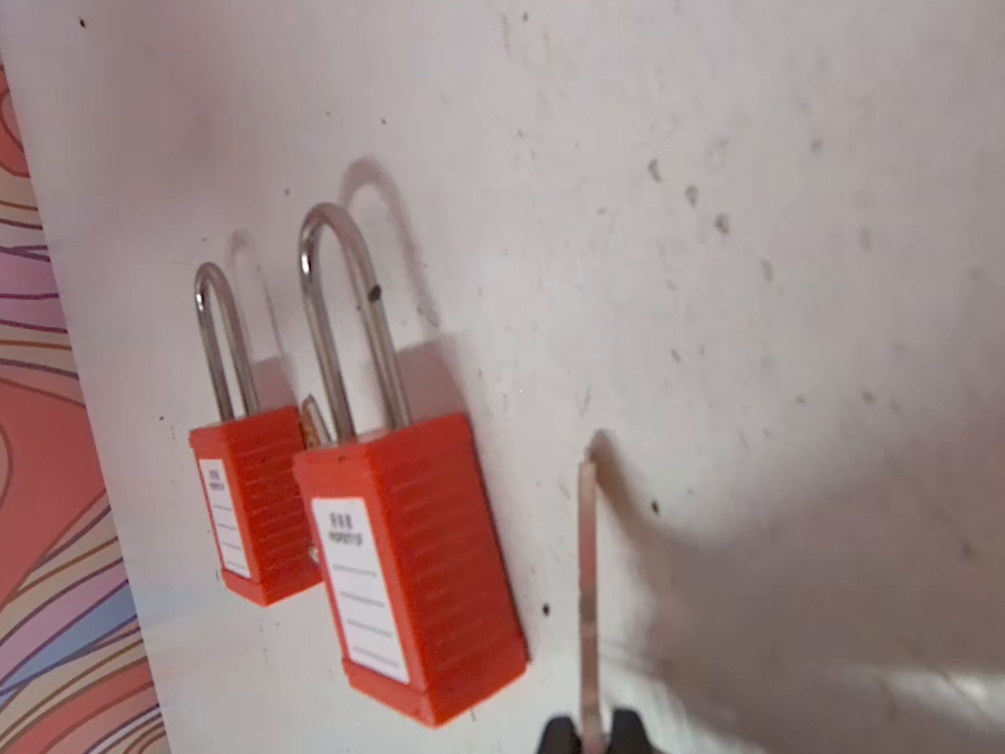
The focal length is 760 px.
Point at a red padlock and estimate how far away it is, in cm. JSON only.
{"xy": [434, 646], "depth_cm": 12.5}
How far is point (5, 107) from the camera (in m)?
0.629
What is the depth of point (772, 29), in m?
0.074
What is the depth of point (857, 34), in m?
0.067
